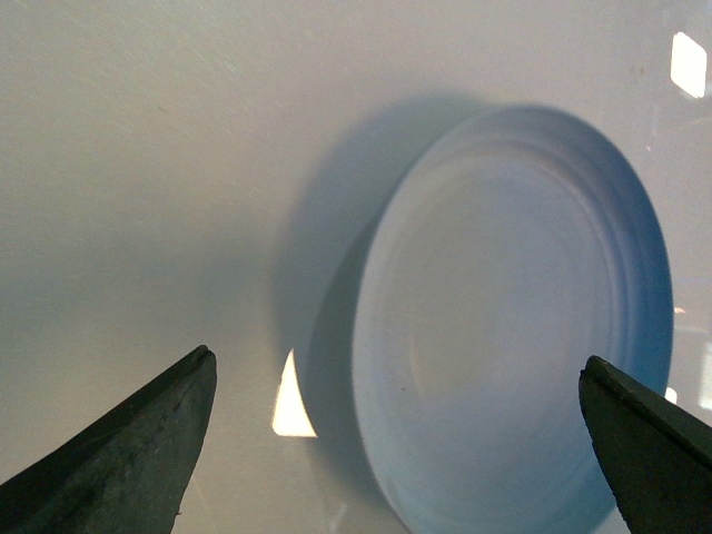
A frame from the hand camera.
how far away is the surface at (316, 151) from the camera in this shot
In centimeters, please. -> About 18.9 centimeters.
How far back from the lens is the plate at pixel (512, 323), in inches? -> About 8.7 inches.
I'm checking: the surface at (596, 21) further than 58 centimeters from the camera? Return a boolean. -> False
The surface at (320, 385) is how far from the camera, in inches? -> About 7.1 inches.
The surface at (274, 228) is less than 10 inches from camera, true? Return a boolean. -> True
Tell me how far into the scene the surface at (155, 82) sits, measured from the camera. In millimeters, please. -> About 164 millimeters.
